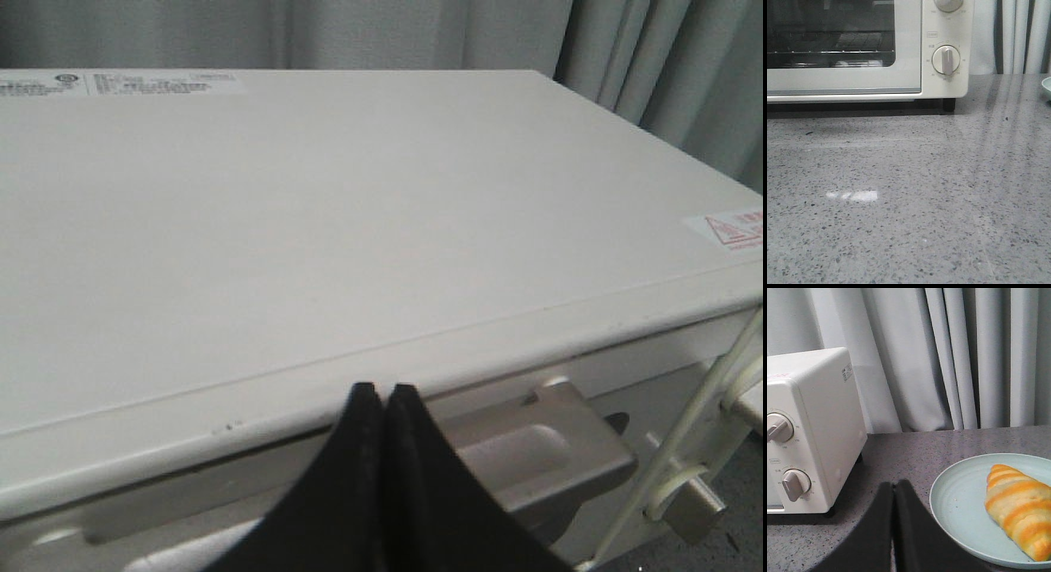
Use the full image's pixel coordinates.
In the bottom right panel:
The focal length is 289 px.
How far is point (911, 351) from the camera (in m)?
0.59
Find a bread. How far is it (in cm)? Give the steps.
Position in the image: (1023, 508)
Opposite edges: (1009, 537), (1037, 480)
Size in the image = sqrt((1037 - 1009)**2 + (537 - 480)**2) = 64 px
True size ~ 7.3 cm
Depth = focal length * true size / size in the image = 289 * 7.3 / 64 = 33.0 cm
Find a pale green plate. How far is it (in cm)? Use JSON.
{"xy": [960, 507], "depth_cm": 39.2}
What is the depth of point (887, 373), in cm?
62.6
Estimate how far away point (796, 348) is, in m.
0.62
